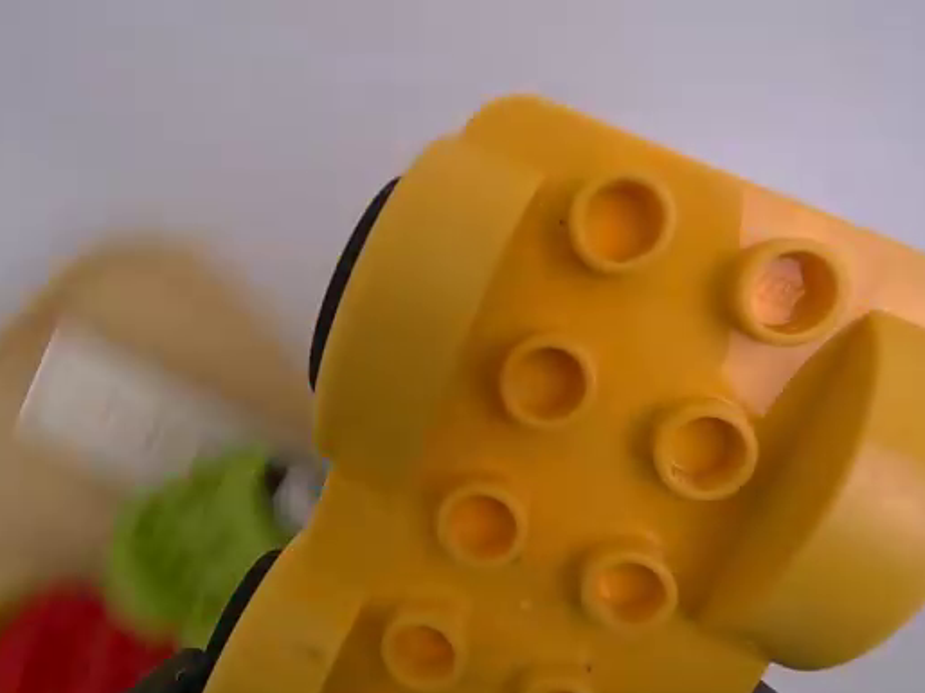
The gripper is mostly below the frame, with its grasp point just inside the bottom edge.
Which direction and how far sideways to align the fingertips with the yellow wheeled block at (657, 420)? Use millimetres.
20 mm right
